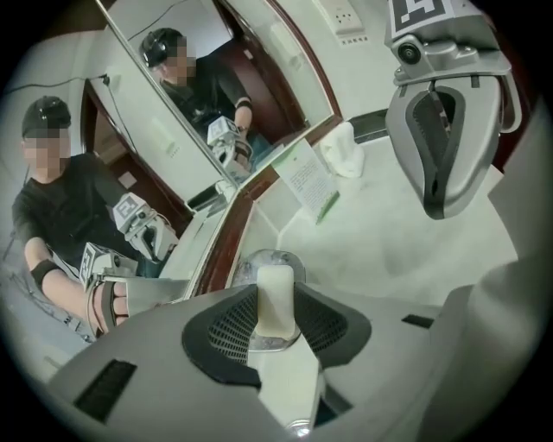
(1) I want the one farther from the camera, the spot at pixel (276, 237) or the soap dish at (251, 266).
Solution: The spot at pixel (276, 237).
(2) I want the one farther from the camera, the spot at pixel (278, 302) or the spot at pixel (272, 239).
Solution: The spot at pixel (272, 239).
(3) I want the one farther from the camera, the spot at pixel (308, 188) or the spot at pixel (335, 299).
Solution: The spot at pixel (308, 188).
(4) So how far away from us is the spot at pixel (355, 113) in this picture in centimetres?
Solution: About 28.9 centimeters.
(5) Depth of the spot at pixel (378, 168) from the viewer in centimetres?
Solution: About 26.7 centimeters.
